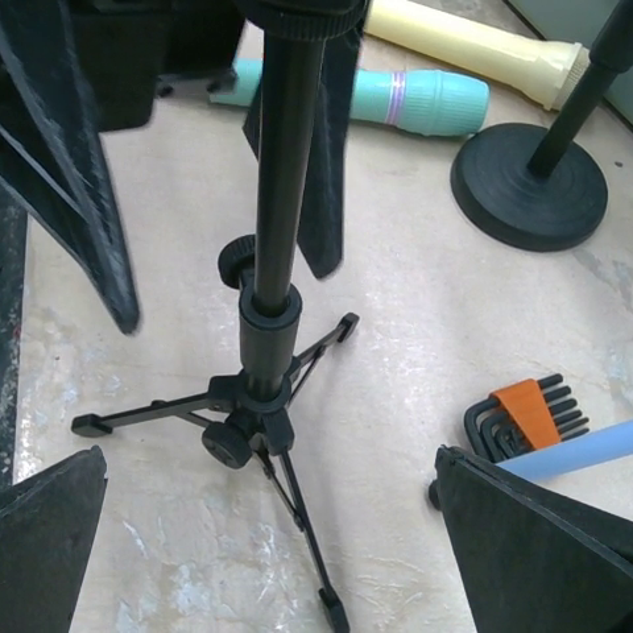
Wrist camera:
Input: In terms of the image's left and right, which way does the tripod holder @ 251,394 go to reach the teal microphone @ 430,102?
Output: Right.
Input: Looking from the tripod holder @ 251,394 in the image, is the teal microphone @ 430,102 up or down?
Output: Up.
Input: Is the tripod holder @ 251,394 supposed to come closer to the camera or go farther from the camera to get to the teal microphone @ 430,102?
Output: Farther.
